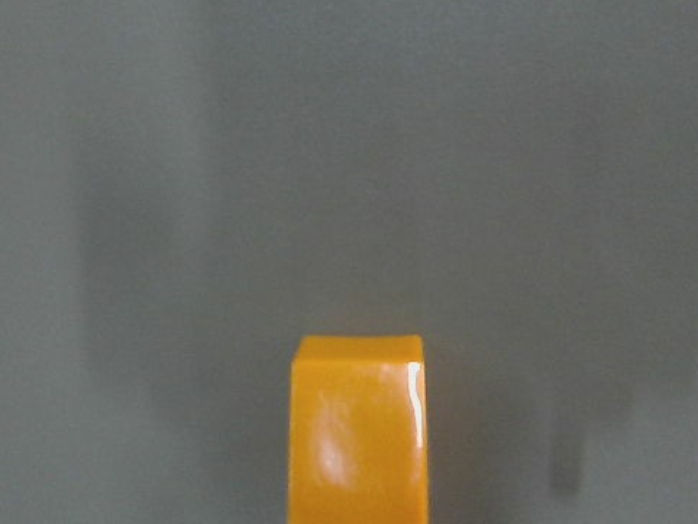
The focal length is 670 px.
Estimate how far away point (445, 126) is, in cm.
16.1
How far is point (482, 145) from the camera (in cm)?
16.2
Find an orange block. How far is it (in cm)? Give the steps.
Position in the image: (358, 471)
Edge pixels: (288, 476), (427, 476)
Apparent size = 427 - 288 = 139 px
Physical size ≈ 3.1 cm
Depth = focal length * physical size / apparent size = 670 * 3.1 / 139 = 14.9 cm
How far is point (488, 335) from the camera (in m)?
0.17
